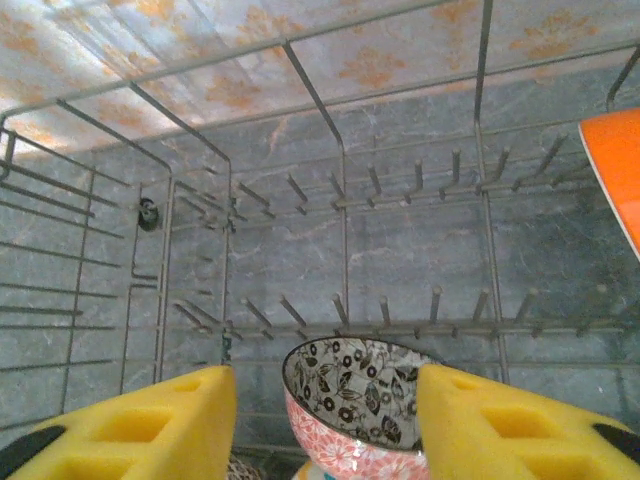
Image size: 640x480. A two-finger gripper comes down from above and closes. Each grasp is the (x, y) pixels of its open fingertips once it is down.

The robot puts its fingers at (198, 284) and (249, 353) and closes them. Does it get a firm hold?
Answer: No

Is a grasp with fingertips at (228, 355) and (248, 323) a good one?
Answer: No

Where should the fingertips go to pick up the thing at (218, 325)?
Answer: [[184, 297], [232, 369]]

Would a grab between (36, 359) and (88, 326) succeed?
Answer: No

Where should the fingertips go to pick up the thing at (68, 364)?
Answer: [[42, 383], [94, 345]]

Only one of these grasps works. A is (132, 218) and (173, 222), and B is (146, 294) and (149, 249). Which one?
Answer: A

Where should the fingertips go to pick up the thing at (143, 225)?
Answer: [[128, 235], [163, 239]]

